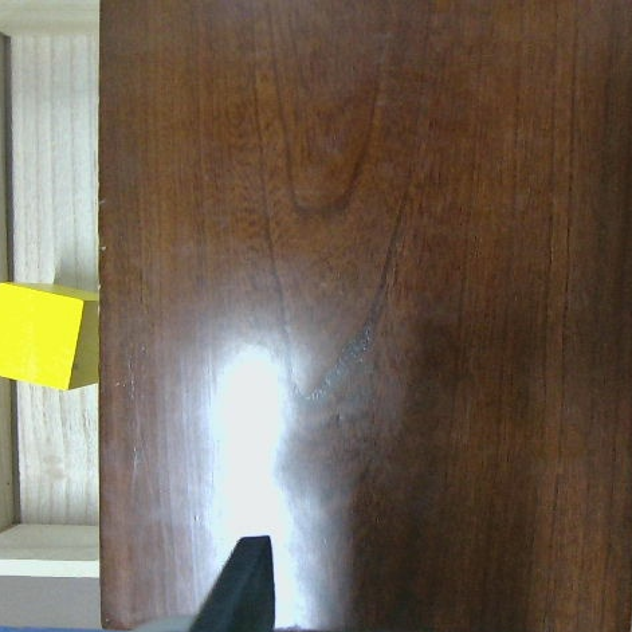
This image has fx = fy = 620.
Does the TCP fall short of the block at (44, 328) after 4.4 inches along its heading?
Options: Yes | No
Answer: Yes
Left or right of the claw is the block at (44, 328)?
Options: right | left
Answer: left
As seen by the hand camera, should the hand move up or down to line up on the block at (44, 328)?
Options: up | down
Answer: up
